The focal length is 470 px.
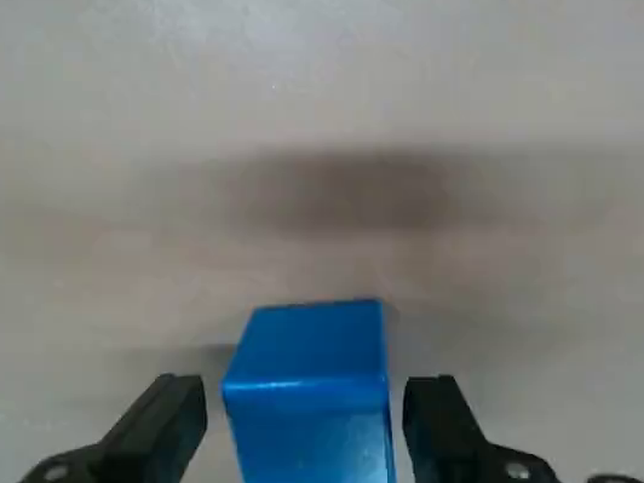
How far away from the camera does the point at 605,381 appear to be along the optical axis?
18.4cm

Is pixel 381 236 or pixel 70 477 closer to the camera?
pixel 70 477

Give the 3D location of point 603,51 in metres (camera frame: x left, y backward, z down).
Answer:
(-0.089, -0.143, -0.060)

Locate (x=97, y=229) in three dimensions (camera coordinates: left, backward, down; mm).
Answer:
(83, -176, -4)

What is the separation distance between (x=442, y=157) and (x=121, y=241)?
12.1cm

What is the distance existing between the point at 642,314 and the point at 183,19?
0.636ft

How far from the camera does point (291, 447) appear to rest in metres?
0.14

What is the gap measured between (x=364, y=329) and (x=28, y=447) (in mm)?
172

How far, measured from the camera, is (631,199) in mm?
158

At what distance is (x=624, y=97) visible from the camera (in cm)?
14.7

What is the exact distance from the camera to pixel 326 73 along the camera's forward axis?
0.497 ft

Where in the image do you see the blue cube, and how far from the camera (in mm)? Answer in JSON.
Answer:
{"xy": [308, 400], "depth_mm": 134}

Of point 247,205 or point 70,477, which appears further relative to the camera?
point 247,205

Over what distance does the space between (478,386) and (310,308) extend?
0.254 feet

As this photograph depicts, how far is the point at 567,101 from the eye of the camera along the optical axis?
0.488 ft

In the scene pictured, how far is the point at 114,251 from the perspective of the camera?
17.8cm

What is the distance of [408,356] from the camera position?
18.5 cm
